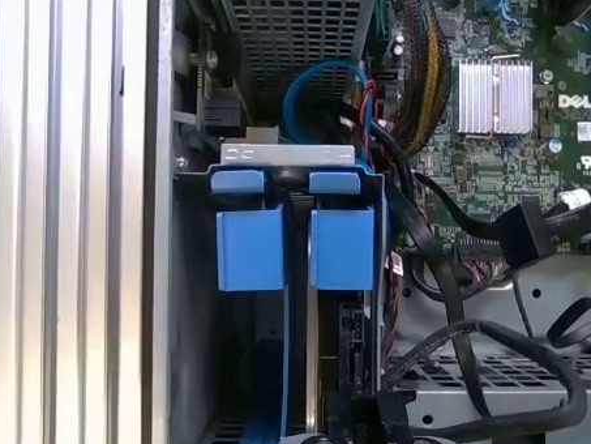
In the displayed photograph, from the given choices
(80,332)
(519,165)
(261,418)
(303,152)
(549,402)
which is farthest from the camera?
(80,332)

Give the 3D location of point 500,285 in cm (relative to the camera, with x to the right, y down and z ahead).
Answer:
(12.7, 3.9, 31.1)

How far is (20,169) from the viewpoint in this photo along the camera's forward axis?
1.099ft

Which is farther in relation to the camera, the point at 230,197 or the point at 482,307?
the point at 482,307

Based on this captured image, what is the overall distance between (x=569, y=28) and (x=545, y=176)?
0.091 meters

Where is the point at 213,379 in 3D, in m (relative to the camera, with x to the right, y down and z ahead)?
(-0.038, 0.073, 0.238)

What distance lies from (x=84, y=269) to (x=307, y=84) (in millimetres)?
189

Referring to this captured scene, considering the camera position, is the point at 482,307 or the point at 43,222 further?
the point at 43,222

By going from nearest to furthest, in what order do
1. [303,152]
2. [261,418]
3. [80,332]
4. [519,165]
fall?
[303,152] < [261,418] < [519,165] < [80,332]

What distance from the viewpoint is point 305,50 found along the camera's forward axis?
0.218 meters

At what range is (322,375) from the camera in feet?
0.568

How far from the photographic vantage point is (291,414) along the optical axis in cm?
20.2

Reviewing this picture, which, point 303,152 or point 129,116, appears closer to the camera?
point 303,152

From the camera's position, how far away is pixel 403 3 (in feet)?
0.775

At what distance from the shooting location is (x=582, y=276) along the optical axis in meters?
0.308

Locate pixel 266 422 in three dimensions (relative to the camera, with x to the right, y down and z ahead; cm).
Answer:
(-1.4, 9.6, 24.2)

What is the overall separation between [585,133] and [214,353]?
0.249 metres

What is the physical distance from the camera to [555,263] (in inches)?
12.19

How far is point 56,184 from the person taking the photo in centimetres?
33.4

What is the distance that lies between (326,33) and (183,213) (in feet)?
0.291

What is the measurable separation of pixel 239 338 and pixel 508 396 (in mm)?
142

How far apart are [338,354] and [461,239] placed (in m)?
0.158

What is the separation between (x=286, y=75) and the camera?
0.801 feet
